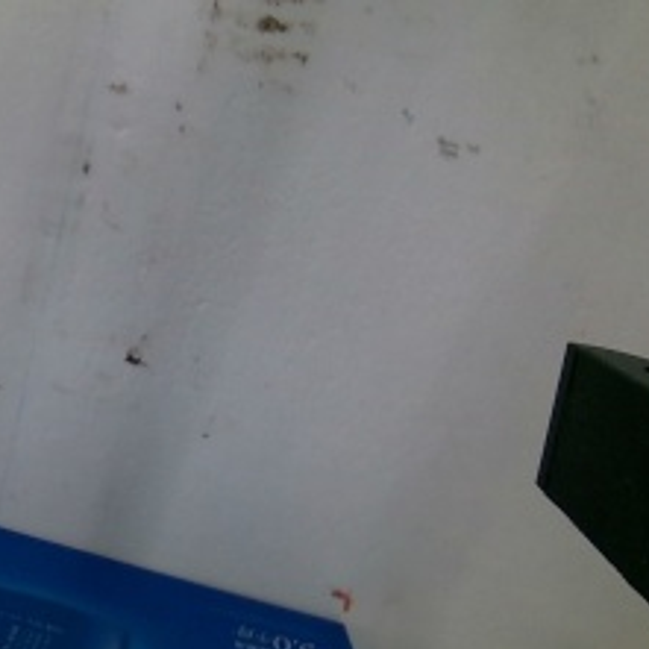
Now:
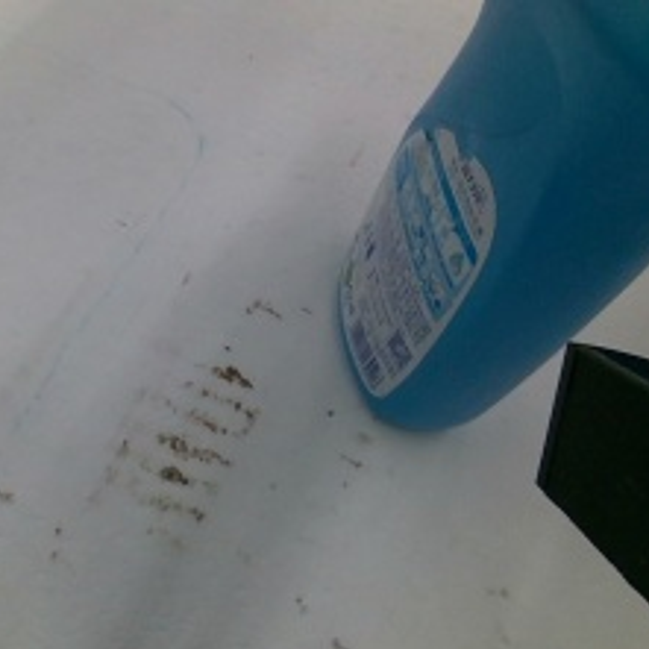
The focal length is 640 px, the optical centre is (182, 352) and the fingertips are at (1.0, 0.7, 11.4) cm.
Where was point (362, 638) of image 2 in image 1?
[464, 131]
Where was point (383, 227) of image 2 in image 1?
out of view
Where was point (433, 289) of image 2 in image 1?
out of view
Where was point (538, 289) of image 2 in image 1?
out of view
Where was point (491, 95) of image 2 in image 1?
out of view
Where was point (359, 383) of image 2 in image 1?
out of view
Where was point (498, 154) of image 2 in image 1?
out of view
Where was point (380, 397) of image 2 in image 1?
out of view
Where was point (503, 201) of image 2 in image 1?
out of view
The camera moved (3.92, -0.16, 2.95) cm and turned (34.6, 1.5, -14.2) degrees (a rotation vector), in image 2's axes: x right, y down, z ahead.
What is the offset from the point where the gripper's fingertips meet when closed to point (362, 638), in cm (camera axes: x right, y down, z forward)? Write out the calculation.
Same point in image 1: (464, 131)
Lens distortion: small
Without the rotation = (464, 131) rotated by (-34.6, -1.5, 14.2) degrees = (444, 602)
Parallax in x = 444 - 362 = 82 px
Pixels from centre = 444 - 182 = 262 px
Depth = (focal length · move right - pixels from centre · move ahead) / parallax = (640 · 3.92 - 262 · 2.95) / 82 = (2508.8 - 772.9) / 82 = 1735.9 / 82 = 21.2 cm
Right of the camera = (x - centre x) · depth / focal length = (362 - 182) · 21.2 / 640 = 6.0 cm
Down from the camera = (y - centre y) · depth / focal length = (638 - 352) · 21.2 / 640 = 9.5 cm
Offset = (right, down, depth) - fingertips = (6.0, 9.5, 21.2) - (1.0, 0.7, 11.4) = (5.0, 8.8, 9.8) cm
Between the fingers? no
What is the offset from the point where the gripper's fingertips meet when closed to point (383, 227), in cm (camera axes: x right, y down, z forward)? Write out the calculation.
Same point in image 1: out of view, so can't triangulate
Estimated depth ≈ 21.4 cm
Right of the camera = (x - centre x) · depth / focal length = (383 - 182) · 21.4 / 640 = 6.7 cm
Down from the camera = (y - centre y) · depth / focal length = (227 - 352) · 21.4 / 640 = -4.2 cm
Offset = (right, down, depth) - fingertips = (6.7, -4.2, 21.4) - (1.0, 0.7, 11.4) = (5.7, -4.9, 10.0) cm
Between the fingers? no
